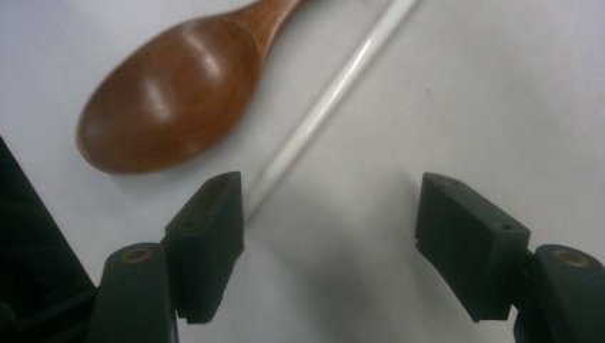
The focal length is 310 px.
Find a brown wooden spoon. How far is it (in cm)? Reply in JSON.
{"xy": [167, 103], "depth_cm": 9.7}
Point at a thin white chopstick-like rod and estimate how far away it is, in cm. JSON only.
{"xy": [334, 92], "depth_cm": 11.1}
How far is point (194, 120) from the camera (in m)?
0.098
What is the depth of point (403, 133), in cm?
11.0
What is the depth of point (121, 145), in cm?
9.6
